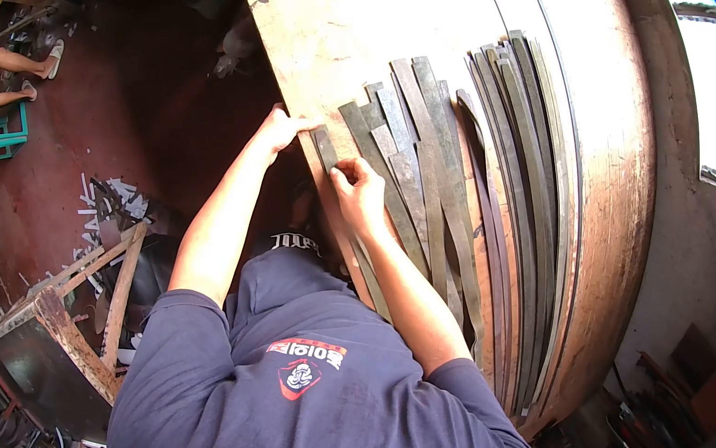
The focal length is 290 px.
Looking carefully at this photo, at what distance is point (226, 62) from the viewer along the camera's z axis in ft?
2.87

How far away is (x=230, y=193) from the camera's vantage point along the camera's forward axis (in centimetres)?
36.9

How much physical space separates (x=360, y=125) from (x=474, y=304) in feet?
1.55

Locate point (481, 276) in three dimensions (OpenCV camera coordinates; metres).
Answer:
(0.290, 0.122, 0.619)

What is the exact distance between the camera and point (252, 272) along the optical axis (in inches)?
20.63

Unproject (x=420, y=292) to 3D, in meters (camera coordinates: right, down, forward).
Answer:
(0.091, 0.099, 0.402)

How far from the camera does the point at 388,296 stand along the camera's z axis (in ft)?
1.39

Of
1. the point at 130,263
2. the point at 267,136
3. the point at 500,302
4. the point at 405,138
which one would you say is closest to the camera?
the point at 267,136

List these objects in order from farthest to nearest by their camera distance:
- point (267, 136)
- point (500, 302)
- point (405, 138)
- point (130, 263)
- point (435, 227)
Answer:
point (130, 263), point (500, 302), point (435, 227), point (405, 138), point (267, 136)

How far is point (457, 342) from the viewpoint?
374mm

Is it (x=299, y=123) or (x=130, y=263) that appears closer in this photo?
(x=299, y=123)

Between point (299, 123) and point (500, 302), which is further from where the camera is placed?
point (500, 302)

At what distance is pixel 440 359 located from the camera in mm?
369

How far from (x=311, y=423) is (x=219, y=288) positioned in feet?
0.73

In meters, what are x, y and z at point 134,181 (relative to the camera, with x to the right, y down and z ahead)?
(-1.171, -0.237, 1.152)

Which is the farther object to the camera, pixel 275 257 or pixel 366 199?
pixel 275 257

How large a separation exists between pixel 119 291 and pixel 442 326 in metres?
1.13

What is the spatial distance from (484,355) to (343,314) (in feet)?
2.00

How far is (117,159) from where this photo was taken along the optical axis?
108.9cm

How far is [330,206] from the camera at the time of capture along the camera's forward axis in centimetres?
51.0

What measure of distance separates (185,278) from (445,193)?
452 mm

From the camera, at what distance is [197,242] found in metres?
0.32

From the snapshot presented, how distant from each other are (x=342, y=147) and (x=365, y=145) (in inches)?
1.58
